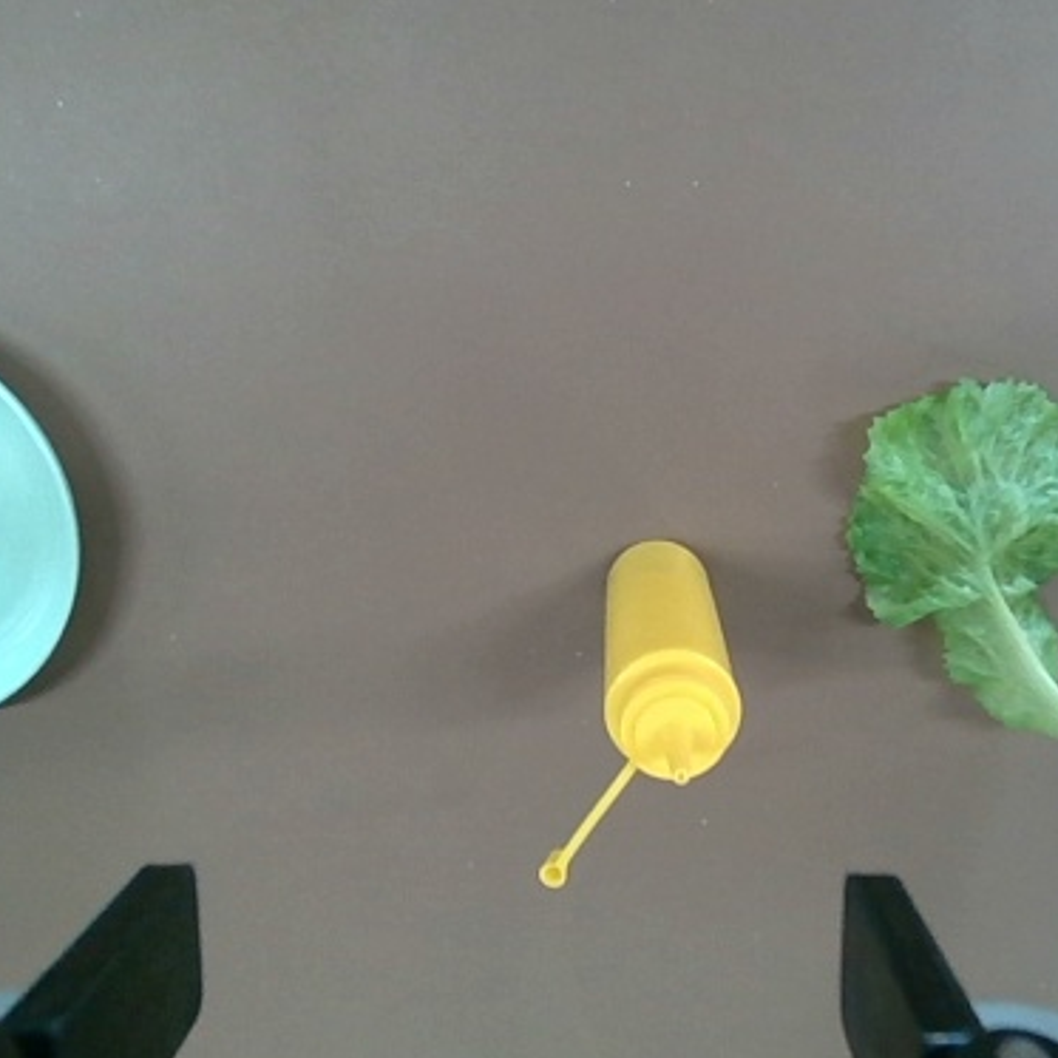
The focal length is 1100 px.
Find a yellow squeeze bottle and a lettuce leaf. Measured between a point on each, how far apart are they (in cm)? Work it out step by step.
Yellow squeeze bottle: at (673, 699), depth ≈ 37.2 cm
Lettuce leaf: at (977, 500), depth ≈ 48.6 cm
Offset in the image plane ≈ 15.7 cm
Depth offset = 48.6 − 37.2 = 11.4 cm
Total distance = √(offset in the image plane² + depth offset²) = √(15.7² + 11.4²) = 19.4 cm
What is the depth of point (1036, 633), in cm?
50.4
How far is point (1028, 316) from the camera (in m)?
0.481
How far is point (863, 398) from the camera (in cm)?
49.3
